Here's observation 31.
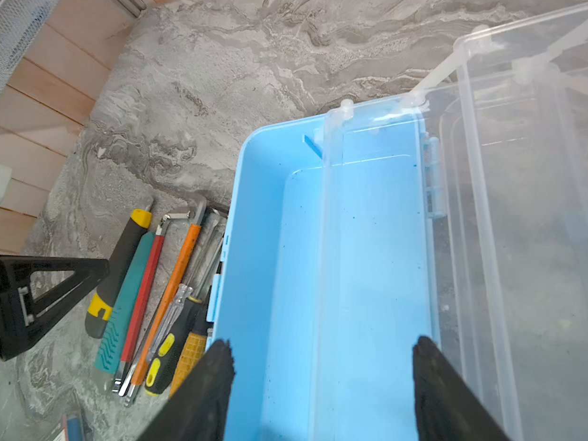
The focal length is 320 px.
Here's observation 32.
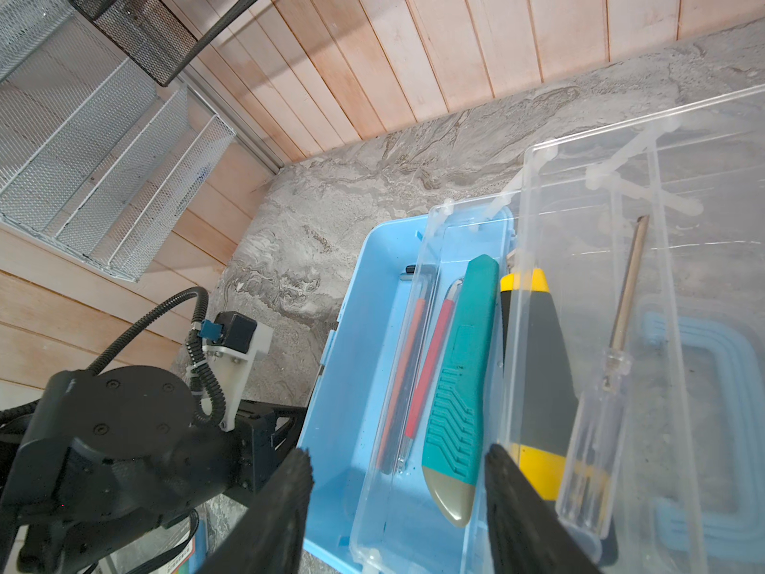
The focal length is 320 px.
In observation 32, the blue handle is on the right.
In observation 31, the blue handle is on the left.
